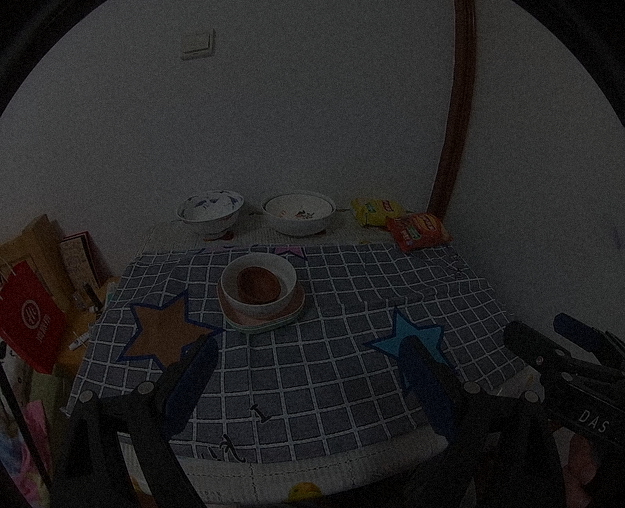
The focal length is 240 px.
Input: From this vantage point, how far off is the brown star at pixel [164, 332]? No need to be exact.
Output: 14 inches
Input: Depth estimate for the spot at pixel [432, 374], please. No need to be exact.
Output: 3 inches
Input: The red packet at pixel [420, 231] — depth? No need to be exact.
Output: 23 inches
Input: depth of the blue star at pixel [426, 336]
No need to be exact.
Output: 15 inches
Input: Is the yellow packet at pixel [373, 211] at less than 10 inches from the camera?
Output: no
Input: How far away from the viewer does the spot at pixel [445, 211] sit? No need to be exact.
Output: 31 inches
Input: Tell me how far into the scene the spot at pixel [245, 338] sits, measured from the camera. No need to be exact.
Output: 14 inches
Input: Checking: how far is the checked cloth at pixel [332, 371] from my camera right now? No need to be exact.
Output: 13 inches
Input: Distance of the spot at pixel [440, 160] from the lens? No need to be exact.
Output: 28 inches
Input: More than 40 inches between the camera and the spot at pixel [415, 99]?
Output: no
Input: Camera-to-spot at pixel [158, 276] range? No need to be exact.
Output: 18 inches
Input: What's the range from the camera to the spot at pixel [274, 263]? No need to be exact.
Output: 16 inches
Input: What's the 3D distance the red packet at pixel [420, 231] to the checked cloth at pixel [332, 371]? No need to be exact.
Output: 17 inches
